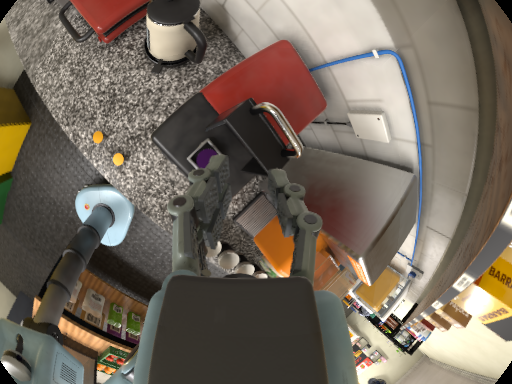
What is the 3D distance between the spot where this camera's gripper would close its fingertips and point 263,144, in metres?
0.074

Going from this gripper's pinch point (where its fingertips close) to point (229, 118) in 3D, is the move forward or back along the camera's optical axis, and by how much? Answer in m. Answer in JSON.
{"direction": "forward", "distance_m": 0.030}

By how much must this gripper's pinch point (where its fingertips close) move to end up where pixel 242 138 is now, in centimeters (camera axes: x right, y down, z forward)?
(-0.9, -5.0, 4.1)

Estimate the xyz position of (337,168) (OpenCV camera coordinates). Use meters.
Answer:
(0.227, -0.066, 0.479)

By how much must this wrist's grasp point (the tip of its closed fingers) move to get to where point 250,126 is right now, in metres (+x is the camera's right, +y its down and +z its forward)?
(0.000, -0.064, 0.043)

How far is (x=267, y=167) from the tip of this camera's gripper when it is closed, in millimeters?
70

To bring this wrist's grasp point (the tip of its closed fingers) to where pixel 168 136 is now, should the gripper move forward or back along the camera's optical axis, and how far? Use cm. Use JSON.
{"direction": "forward", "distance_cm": 13.2}

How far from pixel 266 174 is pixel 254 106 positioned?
0.084 m

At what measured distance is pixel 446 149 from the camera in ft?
0.686

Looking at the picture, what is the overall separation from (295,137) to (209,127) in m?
0.112

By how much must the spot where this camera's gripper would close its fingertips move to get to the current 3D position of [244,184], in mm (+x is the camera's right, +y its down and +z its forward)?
(-17, -9, 218)

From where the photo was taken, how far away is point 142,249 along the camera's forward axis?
1441mm

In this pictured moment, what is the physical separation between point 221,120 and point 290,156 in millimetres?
86

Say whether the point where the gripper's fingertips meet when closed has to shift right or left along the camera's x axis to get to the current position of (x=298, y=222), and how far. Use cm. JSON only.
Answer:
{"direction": "right", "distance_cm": 2.9}

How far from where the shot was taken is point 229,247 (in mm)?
657

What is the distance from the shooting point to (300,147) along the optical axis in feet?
0.597

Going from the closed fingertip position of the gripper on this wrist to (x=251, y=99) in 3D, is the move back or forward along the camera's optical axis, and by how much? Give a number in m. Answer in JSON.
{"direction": "forward", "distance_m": 0.037}

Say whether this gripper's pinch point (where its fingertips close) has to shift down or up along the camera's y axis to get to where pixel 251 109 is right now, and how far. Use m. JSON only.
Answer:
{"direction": "up", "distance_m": 0.080}

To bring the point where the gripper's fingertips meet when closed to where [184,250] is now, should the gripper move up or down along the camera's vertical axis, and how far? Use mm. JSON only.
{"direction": "down", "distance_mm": 30}

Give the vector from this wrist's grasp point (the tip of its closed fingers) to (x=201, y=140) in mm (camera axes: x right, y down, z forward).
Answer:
(-89, -83, 158)
